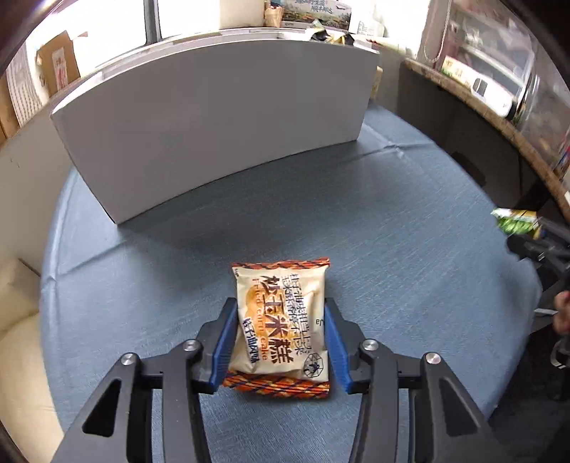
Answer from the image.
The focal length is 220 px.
farthest of the surface at (148, 191) and the surface at (370, 89): surface at (370, 89)
camera range to the surface at (379, 205) (millimetres): 182
the surface at (456, 258) distance to camera (millimetres): 157
the surface at (292, 209) distance from lens (millimetres): 172
measured depth of the surface at (127, 168) (millimetres): 126
depth to the surface at (258, 234) (millimetres): 158
